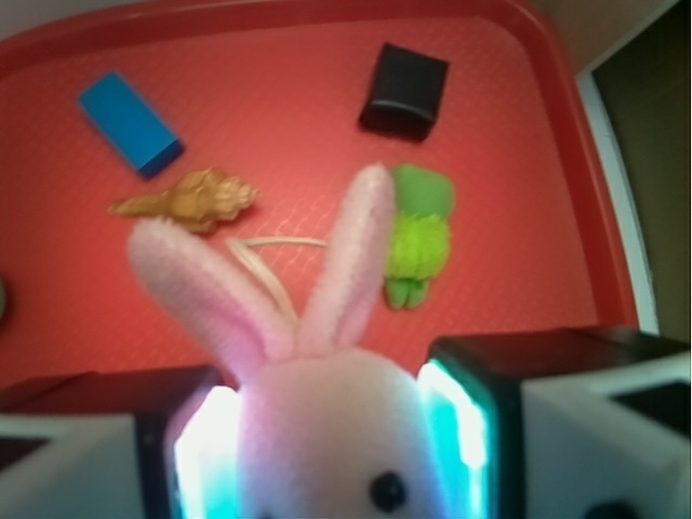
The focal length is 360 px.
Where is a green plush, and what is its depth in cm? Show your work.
Pixel: (418, 253)
Opposite edges: (416, 306), (424, 169)
Size in pixels = sqrt((424 - 416)**2 + (306 - 169)**2) = 137 px
Physical size ~ 7.4 cm
Depth = focal length * physical size / size in pixels = 360 * 7.4 / 137 = 19.4 cm
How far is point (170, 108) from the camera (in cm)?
20.7
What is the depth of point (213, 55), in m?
0.214
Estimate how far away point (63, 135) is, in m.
0.200
